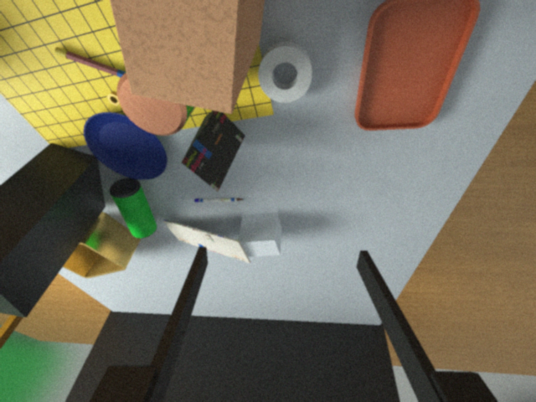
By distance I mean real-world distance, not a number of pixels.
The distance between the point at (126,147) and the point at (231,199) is 8.0 inches.
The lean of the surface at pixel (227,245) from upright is 69°.
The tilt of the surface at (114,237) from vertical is 0°.
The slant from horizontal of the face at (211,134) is 76°.
